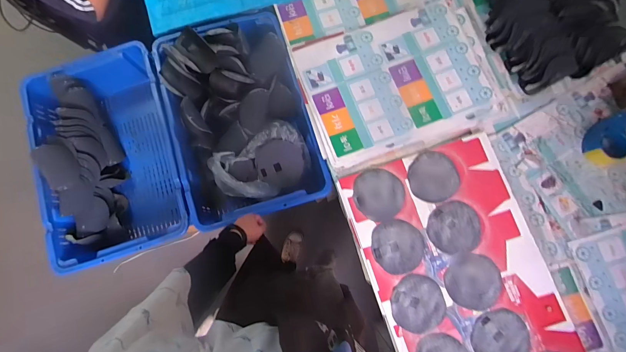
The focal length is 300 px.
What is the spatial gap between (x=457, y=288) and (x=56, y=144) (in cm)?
130.6

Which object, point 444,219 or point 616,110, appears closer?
point 444,219

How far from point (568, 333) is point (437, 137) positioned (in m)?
0.678

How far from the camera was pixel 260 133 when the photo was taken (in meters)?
0.999

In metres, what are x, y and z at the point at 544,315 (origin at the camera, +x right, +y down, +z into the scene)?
(0.667, 0.405, 0.904)

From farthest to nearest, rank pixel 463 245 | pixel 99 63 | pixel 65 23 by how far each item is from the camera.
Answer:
1. pixel 65 23
2. pixel 99 63
3. pixel 463 245

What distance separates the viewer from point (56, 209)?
3.076 feet

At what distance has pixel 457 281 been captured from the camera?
91.5cm

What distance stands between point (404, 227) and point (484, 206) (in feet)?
0.833

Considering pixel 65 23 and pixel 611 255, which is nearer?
pixel 611 255

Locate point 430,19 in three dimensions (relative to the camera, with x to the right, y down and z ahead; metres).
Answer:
(0.399, -0.531, 1.057)

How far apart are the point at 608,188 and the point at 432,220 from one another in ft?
2.099

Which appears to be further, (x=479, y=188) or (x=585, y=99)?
(x=585, y=99)

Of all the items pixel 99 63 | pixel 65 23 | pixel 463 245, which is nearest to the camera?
pixel 463 245

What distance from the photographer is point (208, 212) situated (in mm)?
1078

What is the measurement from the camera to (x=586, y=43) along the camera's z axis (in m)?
0.971

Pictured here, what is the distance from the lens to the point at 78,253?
95.1 cm

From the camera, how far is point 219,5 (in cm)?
104.7

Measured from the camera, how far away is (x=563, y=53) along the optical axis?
3.227 ft

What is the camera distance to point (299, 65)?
0.989 metres

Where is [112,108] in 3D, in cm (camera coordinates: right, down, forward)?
(-72.7, -24.6, 107.7)

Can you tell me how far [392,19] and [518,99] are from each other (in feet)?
1.590

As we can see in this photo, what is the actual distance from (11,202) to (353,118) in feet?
7.002
